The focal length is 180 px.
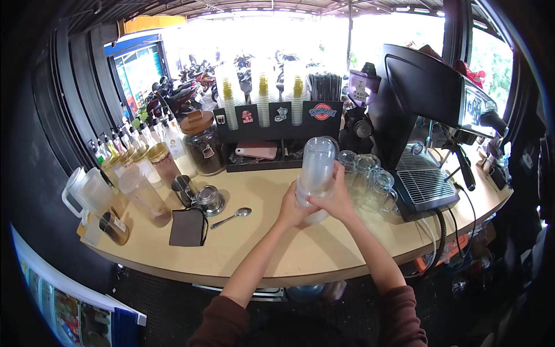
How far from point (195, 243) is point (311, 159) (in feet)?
1.281

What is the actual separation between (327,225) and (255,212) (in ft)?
0.700

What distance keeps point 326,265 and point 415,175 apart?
0.414m

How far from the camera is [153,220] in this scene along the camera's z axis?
0.449 metres

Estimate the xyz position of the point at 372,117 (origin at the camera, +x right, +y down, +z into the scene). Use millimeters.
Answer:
(320, -215, 534)

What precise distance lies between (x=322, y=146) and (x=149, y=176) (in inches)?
27.15

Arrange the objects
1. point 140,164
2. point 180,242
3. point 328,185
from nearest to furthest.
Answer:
point 328,185 < point 180,242 < point 140,164

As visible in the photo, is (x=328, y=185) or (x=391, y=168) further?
(x=391, y=168)

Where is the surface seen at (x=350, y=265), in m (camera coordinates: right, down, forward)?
(0.179, 0.223, 0.396)

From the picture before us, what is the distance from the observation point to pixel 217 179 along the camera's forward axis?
62.0cm

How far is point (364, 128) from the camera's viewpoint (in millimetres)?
494

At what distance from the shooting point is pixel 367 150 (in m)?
0.545

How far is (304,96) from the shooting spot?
51.2cm

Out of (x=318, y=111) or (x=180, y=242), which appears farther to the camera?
(x=318, y=111)

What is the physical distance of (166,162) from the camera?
0.538 metres

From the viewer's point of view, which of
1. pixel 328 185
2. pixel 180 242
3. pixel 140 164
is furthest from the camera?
pixel 140 164

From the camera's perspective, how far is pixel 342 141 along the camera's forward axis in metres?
0.579

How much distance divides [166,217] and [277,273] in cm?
39.8

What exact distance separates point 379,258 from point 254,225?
341mm

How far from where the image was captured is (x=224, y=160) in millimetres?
614

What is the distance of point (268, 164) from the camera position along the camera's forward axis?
61.5cm

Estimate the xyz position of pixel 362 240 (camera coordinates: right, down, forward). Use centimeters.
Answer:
(17.1, 13.0, 33.1)

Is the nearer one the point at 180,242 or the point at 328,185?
the point at 328,185
